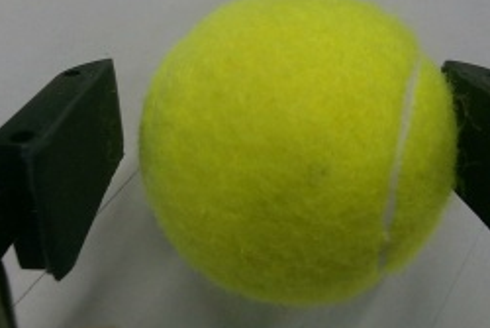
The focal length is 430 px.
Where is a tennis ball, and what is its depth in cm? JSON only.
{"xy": [298, 124], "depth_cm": 6.3}
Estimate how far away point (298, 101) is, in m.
0.064
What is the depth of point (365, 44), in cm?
6.5
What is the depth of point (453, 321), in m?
0.119
